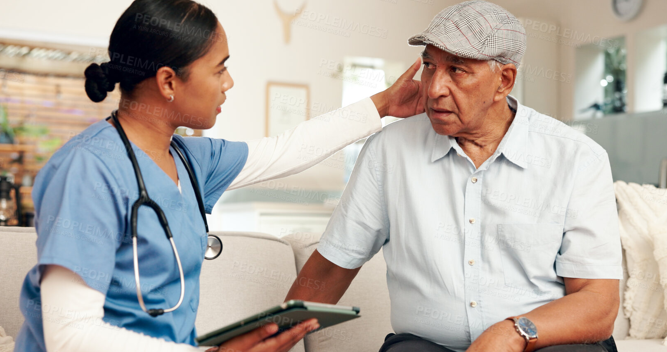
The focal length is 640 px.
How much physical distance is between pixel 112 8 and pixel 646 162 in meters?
4.05

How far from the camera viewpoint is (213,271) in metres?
1.77

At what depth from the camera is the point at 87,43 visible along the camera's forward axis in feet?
16.2

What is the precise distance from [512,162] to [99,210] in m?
0.92

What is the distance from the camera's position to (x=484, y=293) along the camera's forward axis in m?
1.42

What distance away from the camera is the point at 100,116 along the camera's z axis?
6.08m

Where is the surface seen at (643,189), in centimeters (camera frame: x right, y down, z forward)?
(111, 5, 227)

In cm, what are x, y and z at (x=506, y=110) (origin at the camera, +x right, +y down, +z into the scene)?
(43, -16, 158)

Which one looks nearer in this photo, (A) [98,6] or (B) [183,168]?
(B) [183,168]

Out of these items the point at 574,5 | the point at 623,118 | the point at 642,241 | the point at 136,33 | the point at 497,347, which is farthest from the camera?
the point at 574,5

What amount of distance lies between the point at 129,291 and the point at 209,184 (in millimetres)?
359

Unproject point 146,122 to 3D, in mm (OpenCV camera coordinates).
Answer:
(-331, -95, 1133)

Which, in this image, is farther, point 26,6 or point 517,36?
point 26,6

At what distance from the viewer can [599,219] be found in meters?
1.40

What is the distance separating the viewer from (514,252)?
4.70ft

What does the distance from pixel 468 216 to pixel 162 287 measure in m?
0.71

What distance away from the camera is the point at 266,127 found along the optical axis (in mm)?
5317

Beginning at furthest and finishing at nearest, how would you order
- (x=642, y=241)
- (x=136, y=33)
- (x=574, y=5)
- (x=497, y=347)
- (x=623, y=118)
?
(x=574, y=5), (x=623, y=118), (x=642, y=241), (x=497, y=347), (x=136, y=33)

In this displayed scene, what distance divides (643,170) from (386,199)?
10.9 ft

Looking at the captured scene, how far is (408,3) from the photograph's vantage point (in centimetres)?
598

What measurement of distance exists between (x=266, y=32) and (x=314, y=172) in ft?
4.12

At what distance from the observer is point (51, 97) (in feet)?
19.6
